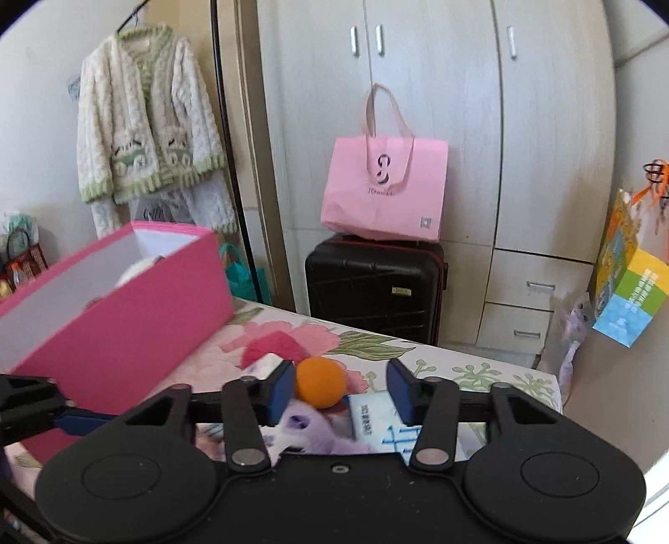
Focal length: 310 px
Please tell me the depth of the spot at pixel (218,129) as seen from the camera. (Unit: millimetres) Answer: 985 mm
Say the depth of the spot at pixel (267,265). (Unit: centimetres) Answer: 128.0 cm
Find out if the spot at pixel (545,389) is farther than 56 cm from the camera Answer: No
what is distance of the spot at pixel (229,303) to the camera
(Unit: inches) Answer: 13.6 in
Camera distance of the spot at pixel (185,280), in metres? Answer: 0.280 m
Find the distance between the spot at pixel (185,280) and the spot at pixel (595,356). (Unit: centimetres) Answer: 92.5 cm
